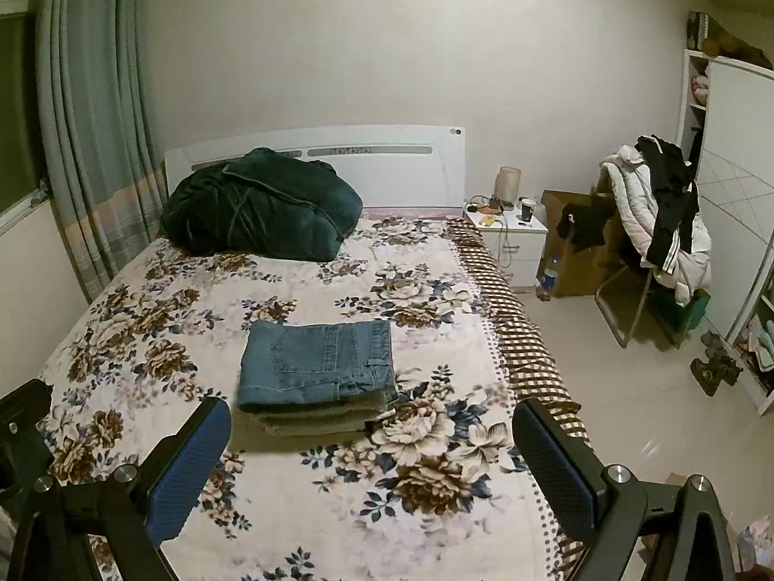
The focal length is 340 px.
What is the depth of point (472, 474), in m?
0.62
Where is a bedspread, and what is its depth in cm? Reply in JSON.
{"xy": [417, 529], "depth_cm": 53.6}
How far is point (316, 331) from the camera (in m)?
0.72
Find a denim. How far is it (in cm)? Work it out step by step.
Position in the image: (291, 367)
Edge pixels: (241, 366), (392, 366)
Span in the image = 392 - 241 = 151 px
Actual span ≈ 29.9 cm
Distance from the camera = focal length · actual span / span in the image = 340 · 29.9 / 151 = 67.3 cm
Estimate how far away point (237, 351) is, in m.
0.93
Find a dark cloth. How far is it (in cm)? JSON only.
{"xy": [273, 205], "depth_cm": 137.1}
